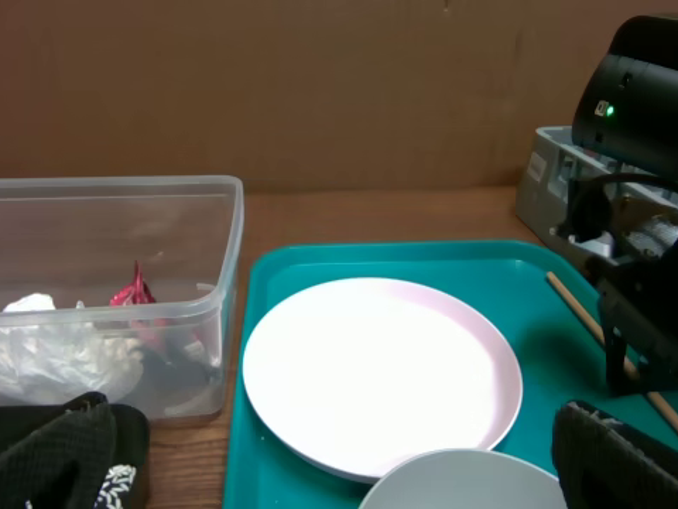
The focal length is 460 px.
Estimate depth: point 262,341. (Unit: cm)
32.1 centimetres from the camera.
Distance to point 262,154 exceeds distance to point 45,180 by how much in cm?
The gap is 20.9 centimetres.
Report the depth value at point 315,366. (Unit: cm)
Around 32.2 centimetres.
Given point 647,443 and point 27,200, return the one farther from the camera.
That would be point 27,200.
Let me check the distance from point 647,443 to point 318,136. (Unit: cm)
Roughly 53.8 centimetres.
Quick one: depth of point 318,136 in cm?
57.4 centimetres from the camera.
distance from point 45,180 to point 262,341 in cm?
I get 22.6 centimetres.
